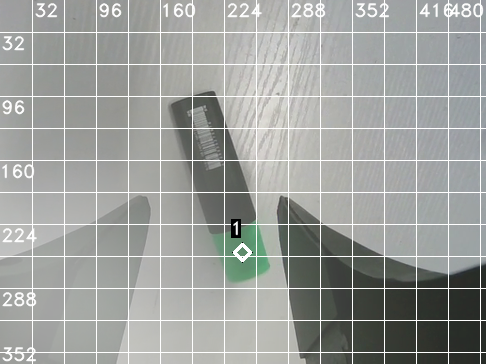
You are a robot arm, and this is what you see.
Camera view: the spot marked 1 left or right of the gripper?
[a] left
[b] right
b
